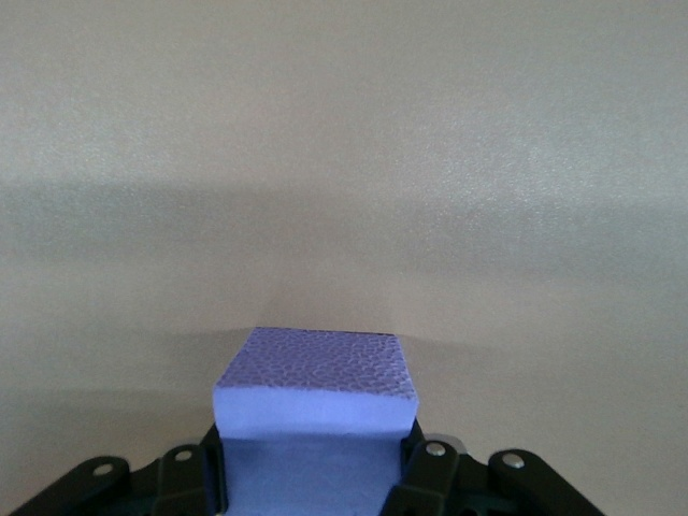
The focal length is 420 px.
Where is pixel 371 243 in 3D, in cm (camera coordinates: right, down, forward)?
(1.0, -0.7, 17.2)

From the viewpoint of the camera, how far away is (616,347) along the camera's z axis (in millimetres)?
183

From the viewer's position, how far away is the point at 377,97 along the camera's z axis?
164 mm

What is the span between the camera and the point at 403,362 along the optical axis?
0.144m

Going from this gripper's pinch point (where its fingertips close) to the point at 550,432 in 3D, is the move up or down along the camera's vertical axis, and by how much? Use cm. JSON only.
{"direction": "down", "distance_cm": 1.9}

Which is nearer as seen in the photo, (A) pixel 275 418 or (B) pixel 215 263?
(A) pixel 275 418

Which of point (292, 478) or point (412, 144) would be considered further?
point (412, 144)

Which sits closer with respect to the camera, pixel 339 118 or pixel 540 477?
pixel 540 477

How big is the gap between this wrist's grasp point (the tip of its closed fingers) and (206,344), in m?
0.054

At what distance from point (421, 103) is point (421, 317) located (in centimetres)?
8.8

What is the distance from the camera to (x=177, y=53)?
0.159 m

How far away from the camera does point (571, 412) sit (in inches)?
7.34

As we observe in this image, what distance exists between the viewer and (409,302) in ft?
0.579

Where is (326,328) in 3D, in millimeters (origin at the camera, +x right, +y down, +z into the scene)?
(-9, 29, 176)

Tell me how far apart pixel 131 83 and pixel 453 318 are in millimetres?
161

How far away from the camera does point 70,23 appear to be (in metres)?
0.157

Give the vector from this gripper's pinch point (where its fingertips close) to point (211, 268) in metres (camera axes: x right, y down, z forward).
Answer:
(-0.045, -0.056, 0.006)

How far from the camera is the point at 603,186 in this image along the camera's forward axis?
0.565 feet

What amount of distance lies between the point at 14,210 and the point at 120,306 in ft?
0.186

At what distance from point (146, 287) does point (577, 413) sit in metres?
0.196

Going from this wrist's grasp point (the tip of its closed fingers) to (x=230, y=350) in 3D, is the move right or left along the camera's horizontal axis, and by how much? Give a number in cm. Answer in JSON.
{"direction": "left", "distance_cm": 3.8}

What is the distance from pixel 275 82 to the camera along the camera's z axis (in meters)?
0.162

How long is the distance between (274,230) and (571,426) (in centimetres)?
15.9

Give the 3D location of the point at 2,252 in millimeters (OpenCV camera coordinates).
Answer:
(-140, -3, 168)

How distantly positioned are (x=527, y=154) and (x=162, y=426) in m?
0.191
